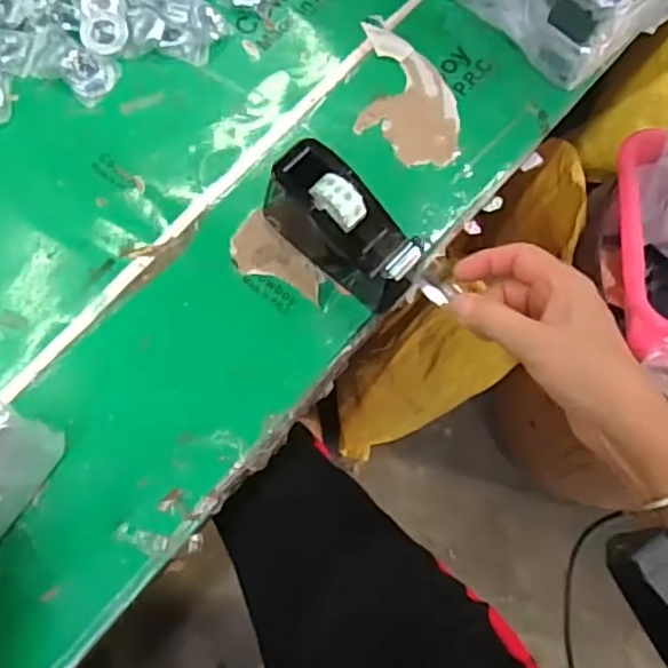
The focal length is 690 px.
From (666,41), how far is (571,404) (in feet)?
2.221

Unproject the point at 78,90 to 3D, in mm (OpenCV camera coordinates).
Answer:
(-197, -187, 533)

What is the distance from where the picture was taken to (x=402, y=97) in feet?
1.769

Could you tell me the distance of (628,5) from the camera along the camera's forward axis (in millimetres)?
464

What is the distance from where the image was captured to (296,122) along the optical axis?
20.86 inches

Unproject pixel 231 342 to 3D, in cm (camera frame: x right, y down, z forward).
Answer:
(-7.1, 0.6, 48.0)

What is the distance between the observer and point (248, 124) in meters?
0.530

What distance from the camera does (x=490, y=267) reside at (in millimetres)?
439

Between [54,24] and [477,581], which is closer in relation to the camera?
[54,24]

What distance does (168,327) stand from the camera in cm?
48.1

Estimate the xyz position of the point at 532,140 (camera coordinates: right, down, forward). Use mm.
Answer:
(153, -150, 535)

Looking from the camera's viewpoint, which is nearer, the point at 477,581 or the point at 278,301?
the point at 278,301

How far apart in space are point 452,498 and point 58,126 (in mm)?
745

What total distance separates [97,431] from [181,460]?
5.8 centimetres

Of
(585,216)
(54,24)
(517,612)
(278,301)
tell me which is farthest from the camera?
(517,612)

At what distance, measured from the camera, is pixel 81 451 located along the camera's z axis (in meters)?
0.449

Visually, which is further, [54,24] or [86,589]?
[54,24]

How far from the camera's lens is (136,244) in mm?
496

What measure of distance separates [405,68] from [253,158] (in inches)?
5.65

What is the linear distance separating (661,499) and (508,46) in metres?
0.375

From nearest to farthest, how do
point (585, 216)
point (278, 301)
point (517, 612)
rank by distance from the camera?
point (278, 301) → point (585, 216) → point (517, 612)

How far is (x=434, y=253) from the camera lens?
0.502 metres

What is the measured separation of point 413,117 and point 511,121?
76 millimetres
